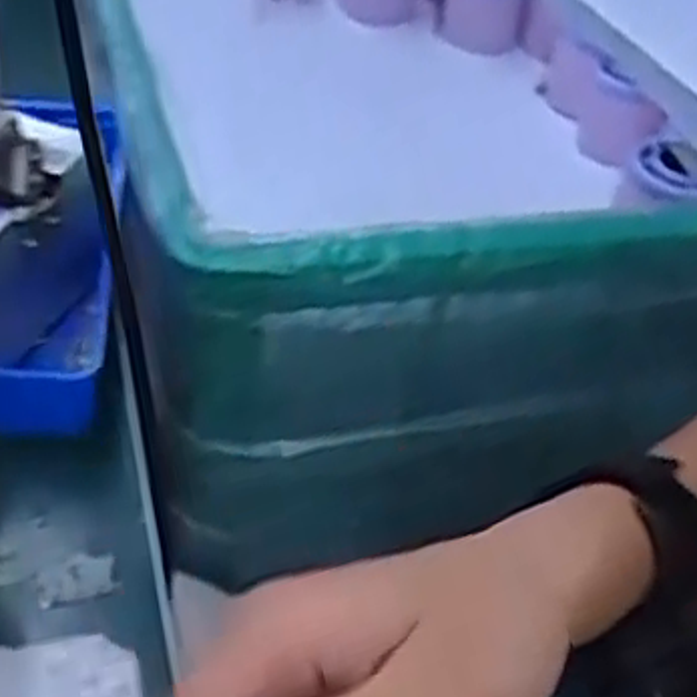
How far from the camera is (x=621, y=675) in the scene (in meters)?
0.358

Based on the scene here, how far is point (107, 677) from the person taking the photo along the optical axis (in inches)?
16.23

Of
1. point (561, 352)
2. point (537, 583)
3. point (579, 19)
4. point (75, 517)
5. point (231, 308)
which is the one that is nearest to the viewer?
point (537, 583)

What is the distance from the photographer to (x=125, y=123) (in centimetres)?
61.8

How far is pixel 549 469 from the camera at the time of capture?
0.661m

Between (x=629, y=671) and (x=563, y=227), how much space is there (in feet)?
0.877

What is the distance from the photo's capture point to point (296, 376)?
58.2cm

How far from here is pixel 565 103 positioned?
768 mm

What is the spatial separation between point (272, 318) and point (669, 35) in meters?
0.631

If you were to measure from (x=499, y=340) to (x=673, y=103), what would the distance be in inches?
7.44

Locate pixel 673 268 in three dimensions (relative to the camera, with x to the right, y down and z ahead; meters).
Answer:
(0.162, -0.040, 0.603)

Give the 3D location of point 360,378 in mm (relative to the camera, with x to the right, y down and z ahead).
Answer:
(6, 15, 589)

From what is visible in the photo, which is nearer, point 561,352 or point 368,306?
point 368,306

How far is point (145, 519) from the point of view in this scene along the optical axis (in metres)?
0.475

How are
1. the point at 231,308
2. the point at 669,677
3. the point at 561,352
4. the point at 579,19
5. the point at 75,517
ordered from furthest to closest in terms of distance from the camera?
the point at 579,19, the point at 561,352, the point at 231,308, the point at 75,517, the point at 669,677

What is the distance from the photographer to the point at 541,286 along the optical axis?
1.925 feet

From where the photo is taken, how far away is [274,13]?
2.739 feet

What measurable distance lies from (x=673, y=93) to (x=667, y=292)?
14.0 cm

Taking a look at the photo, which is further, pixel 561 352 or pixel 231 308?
pixel 561 352

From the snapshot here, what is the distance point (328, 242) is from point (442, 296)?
68 mm

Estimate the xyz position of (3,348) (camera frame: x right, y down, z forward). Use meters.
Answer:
(-0.154, 0.000, 0.515)

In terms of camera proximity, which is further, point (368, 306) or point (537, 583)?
point (368, 306)

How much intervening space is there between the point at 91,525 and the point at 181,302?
122 mm
